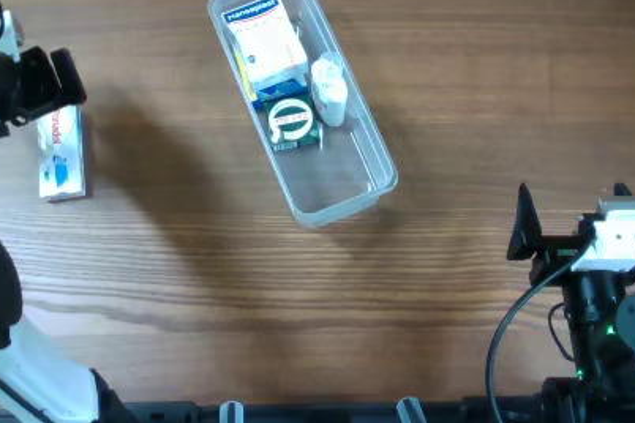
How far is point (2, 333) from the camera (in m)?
0.503
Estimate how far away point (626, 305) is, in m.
0.587
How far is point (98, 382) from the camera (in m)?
0.703
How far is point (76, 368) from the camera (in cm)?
67.3
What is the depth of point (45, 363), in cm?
60.2
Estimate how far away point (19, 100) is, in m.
0.757
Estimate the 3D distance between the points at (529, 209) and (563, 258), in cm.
6.1
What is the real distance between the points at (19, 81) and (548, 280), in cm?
57.7
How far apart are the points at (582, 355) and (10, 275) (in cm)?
49.2
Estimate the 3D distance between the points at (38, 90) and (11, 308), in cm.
33.9
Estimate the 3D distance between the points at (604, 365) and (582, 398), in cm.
3.5
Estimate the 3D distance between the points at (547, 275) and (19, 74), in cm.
57.4
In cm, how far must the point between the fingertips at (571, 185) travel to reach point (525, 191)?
5.6
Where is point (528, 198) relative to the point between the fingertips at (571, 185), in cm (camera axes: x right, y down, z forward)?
-5.2, 1.2, -2.4
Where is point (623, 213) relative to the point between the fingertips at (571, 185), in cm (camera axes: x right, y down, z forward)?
5.1, 2.9, -0.9
